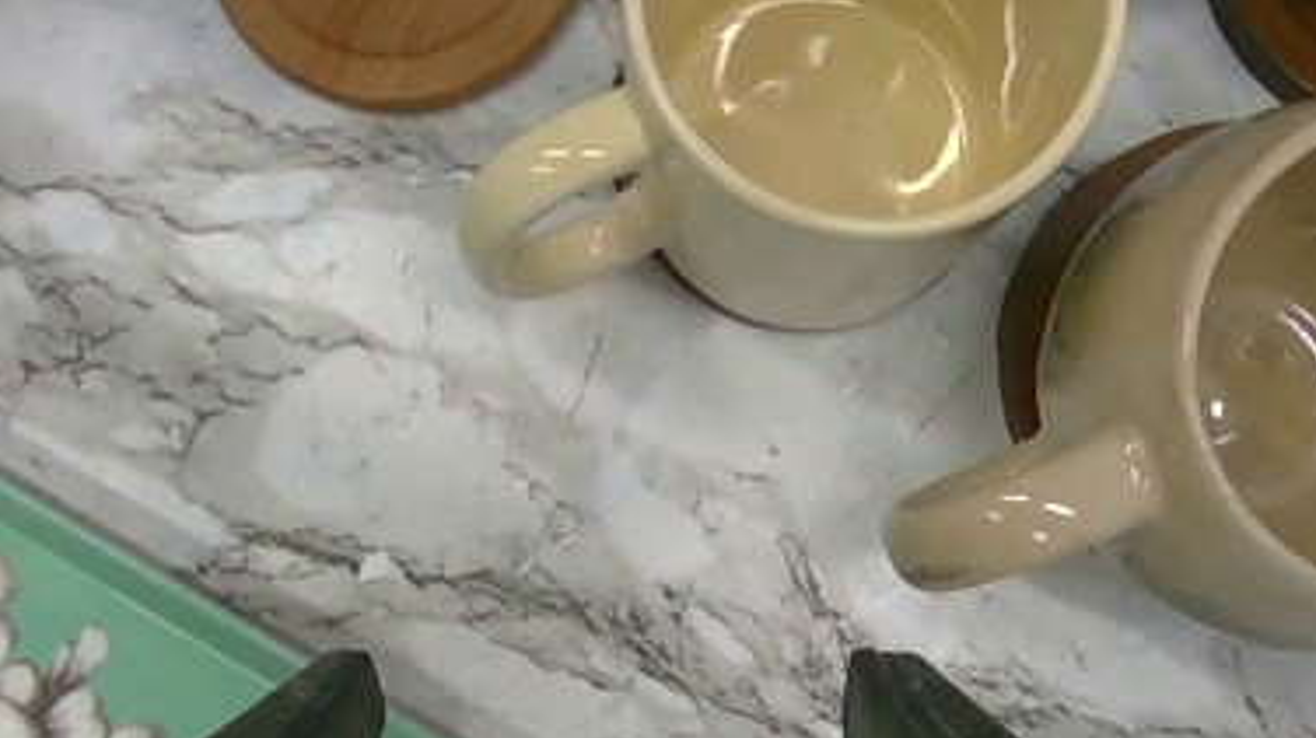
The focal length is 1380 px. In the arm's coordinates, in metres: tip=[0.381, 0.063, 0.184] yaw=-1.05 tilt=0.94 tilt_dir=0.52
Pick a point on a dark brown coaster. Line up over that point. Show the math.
Dark brown coaster: at (1303, 26)
Going straight down, the gripper lands at: (628, 633)
Offset right in the picture ≈ 0.153 m
Offset up in the picture ≈ 0.135 m
Picture right, in the arm's axes = (cos(yaw), sin(yaw)) = (cos(-1.05), sin(-1.05)) = (0.498, -0.867)
Picture up, in the arm's axes = (-sin(yaw), cos(yaw)) = (0.867, 0.498)
Move = offset right * picture right + offset up * picture up = 0.153 * (0.498, -0.867) + 0.135 * (0.867, 0.498) = (0.193, -0.065) m
New position = tip + move = (0.381, 0.063) + (0.193, -0.065) = (0.574, -0.002) m
Length of the move = sqrt(0.193^2 + (-0.065)^2) = 0.204 m
Lined up to begin with (within 0.02 m)? 0.204 >= 0.02, so no
